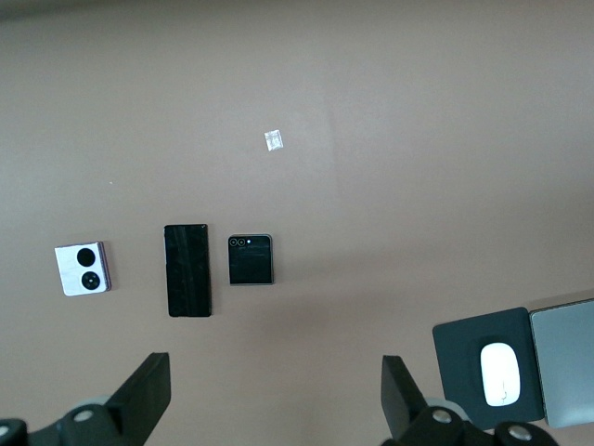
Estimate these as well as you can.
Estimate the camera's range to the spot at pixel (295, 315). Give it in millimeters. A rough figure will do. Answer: approximately 612 millimeters
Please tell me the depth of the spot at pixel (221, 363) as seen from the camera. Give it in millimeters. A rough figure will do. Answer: approximately 626 millimeters
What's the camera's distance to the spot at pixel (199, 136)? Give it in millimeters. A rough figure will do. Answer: approximately 582 millimeters
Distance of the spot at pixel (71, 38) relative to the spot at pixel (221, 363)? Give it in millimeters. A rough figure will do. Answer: approximately 587 millimeters
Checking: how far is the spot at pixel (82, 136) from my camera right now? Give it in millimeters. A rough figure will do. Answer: approximately 587 millimeters
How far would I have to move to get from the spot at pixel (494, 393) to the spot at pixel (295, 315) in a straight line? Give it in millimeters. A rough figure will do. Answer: approximately 363 millimeters
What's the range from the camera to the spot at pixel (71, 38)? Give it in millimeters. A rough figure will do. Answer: approximately 569 millimeters
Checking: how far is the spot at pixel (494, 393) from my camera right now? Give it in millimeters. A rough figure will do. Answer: approximately 606 millimeters
